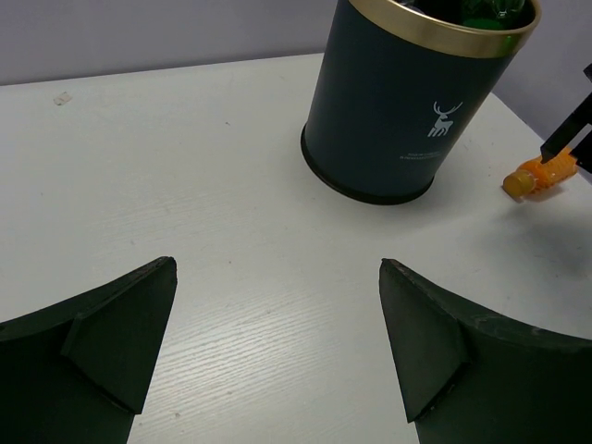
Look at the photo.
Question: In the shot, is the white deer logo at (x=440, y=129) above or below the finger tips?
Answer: Above.

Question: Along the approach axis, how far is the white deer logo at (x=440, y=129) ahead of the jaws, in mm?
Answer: Roughly 291 mm.

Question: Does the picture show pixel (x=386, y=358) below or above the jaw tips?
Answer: Below.

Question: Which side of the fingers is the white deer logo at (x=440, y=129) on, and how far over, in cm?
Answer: 18.9 cm right.

